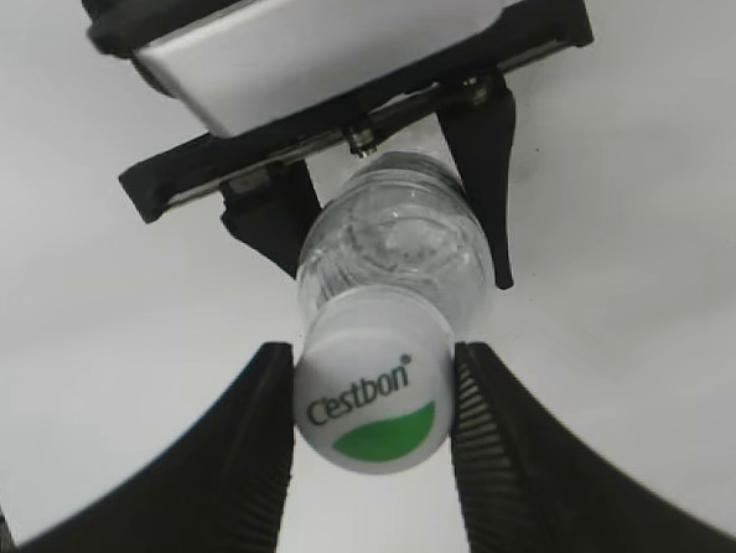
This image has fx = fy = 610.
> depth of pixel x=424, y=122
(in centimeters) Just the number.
27.0
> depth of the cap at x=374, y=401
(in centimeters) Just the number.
10.3
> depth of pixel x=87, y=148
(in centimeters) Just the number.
28.6
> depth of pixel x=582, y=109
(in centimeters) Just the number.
26.5
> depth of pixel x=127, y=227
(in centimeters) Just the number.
28.6
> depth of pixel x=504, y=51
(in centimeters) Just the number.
15.9
